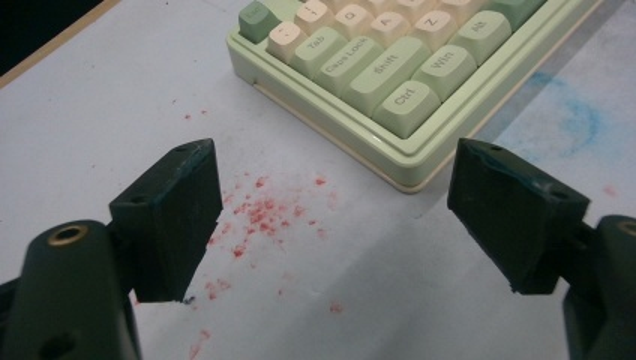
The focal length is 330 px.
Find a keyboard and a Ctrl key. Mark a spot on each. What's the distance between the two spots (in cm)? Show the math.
Keyboard: pixel (393, 71), depth ≈ 13.7 cm
Ctrl key: pixel (410, 105), depth ≈ 12.6 cm
Offset in the image plane ≈ 1.7 cm
Depth offset = 13.7 - 12.6 = 1.1 cm
Total distance = sqrt(offset in the image plane^2 + depth offset^2) = sqrt(1.7^2 + 1.1^2) = 2.0 cm
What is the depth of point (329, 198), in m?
0.150
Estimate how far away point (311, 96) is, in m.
0.153
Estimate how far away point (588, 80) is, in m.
0.141
